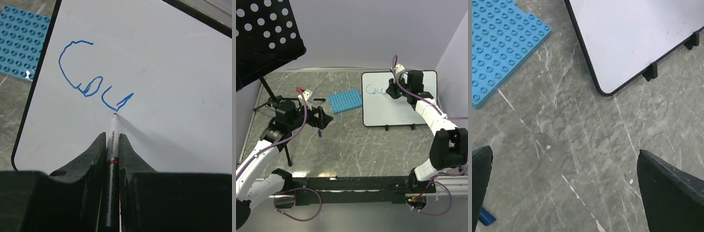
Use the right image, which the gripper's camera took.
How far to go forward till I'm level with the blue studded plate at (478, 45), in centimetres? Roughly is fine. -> 26 centimetres
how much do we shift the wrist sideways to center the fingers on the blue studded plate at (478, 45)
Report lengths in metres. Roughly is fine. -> Left 0.14 metres
